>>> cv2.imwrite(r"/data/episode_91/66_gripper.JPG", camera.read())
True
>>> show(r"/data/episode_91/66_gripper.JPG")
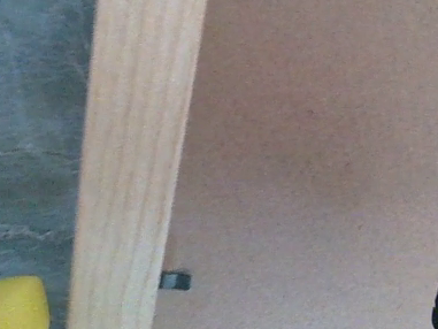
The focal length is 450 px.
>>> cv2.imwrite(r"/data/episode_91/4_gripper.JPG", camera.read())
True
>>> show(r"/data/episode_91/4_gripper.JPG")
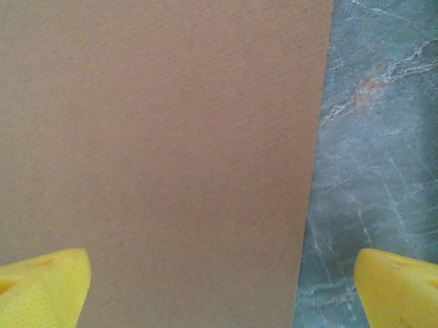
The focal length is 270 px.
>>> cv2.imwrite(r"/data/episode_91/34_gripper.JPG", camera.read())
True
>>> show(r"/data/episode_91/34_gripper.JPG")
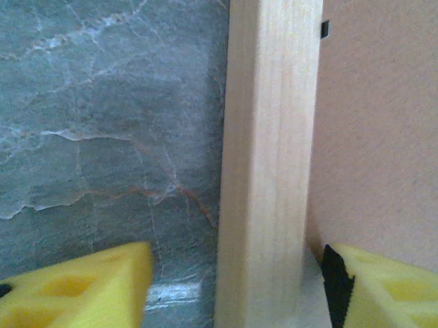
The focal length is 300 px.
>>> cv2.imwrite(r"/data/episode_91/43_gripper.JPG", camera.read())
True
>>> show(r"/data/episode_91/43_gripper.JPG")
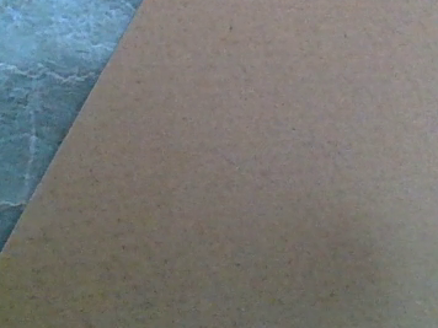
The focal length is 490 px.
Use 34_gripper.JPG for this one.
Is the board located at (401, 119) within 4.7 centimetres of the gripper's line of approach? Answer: No
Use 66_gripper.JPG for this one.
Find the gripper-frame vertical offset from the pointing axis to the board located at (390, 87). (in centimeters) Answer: 3.1 centimetres up
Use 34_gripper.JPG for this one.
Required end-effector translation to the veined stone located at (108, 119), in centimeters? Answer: 3.8 centimetres to the left, then 4.2 centimetres up, then 1.3 centimetres forward
